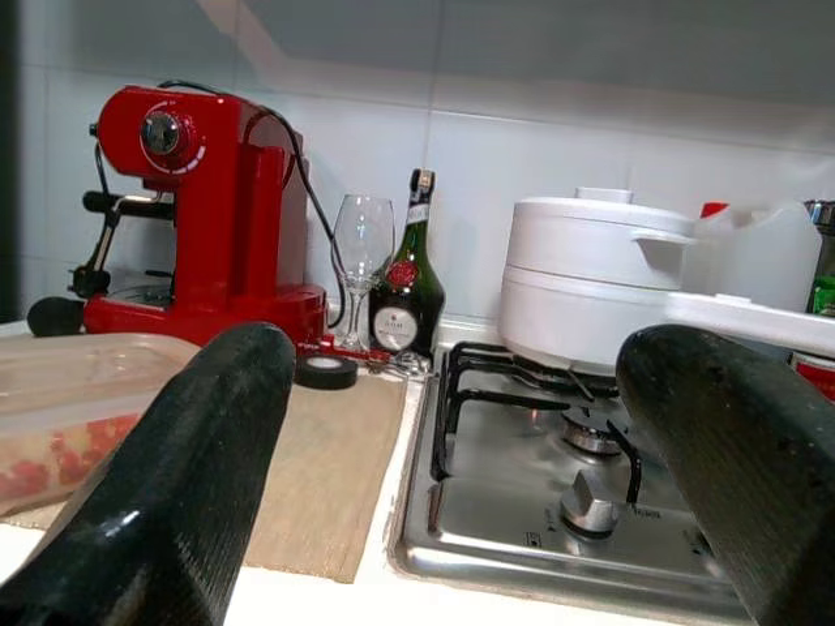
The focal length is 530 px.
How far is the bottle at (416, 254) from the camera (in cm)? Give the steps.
Physical size ≈ 22.3 cm
Edges: (394, 353), (434, 181)
Size in the image = √((434 - 394)² + (353 - 181)²) = 177 px
Distance = focal length · physical size / size in the image = 530 · 22.3 / 177 = 66.8 cm
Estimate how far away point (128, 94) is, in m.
0.567
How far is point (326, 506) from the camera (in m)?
0.311
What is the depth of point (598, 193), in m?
0.577
